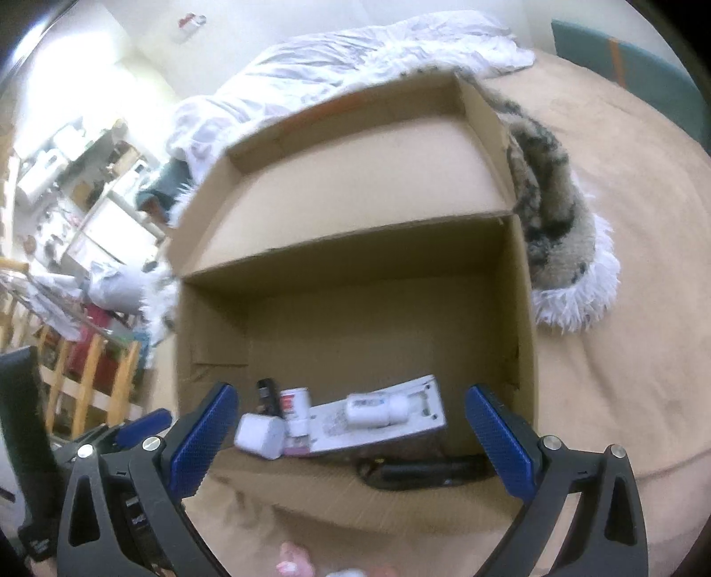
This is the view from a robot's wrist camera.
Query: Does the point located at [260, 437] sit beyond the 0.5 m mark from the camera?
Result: no
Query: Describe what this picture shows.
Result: A gripper with blue pads is held over an open cardboard box containing a few small white and black items, set on a tan cover with rumpled blankets behind it.
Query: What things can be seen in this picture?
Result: Open cardboard box, small white containers, black object, gripper fingers, blankets, tan bed cover
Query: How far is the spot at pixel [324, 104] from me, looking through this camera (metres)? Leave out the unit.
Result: 0.234
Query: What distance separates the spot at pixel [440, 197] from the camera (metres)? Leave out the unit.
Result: 0.148
